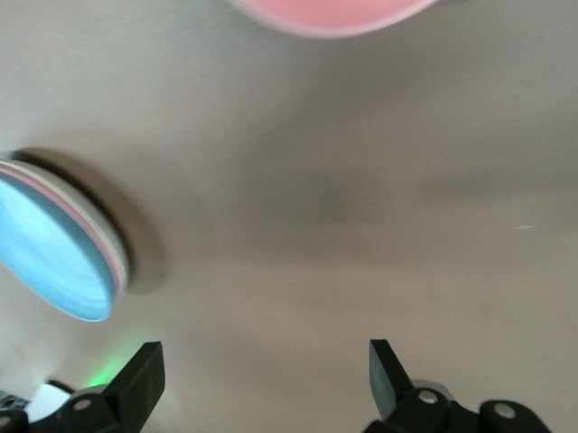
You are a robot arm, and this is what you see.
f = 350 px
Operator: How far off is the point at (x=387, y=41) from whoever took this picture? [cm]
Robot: 19.0 centimeters
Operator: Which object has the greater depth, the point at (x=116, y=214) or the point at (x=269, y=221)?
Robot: the point at (x=116, y=214)
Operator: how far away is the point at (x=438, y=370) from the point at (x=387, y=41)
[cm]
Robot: 29.6 centimeters
